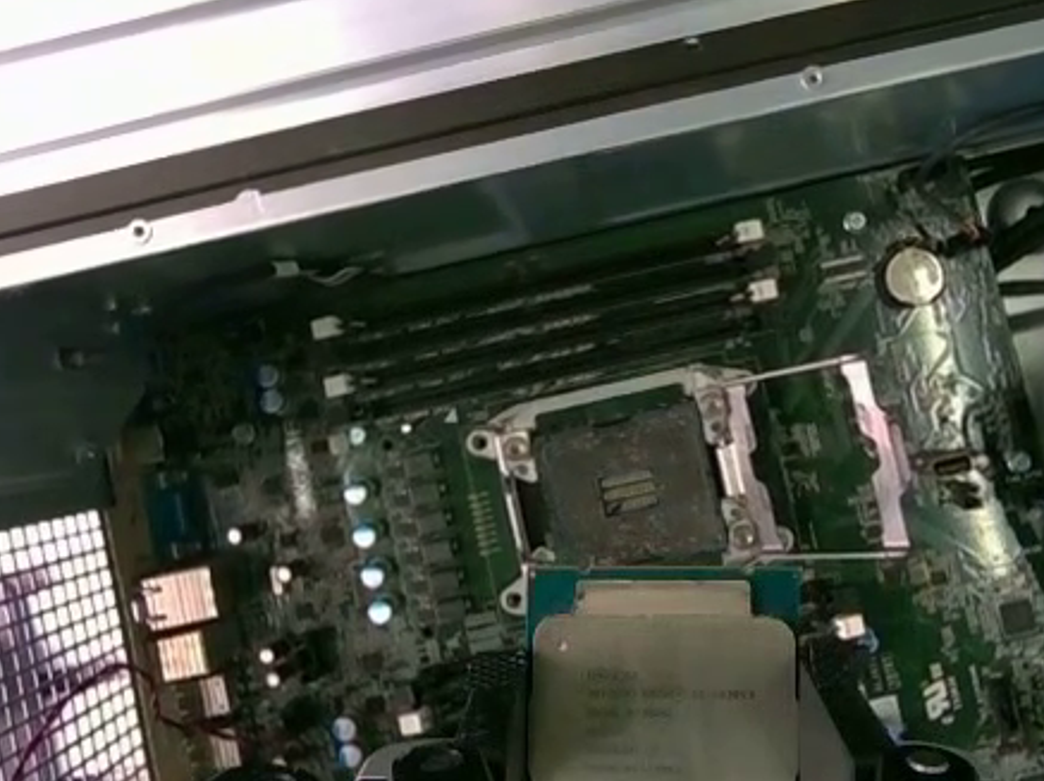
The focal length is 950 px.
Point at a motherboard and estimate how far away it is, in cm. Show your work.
Position in the image: (768, 380)
Edge pixels: (142, 608), (1039, 470)
Apparent span = √((1039 − 142)² + (608 − 470)²) = 908 px
Physical span ≈ 30.2 cm
Distance from the camera = focal length × physical span / apparent span = 950 × 30.2 / 908 = 31.6 cm
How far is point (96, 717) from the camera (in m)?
0.271
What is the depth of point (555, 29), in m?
0.362
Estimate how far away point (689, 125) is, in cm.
18.8
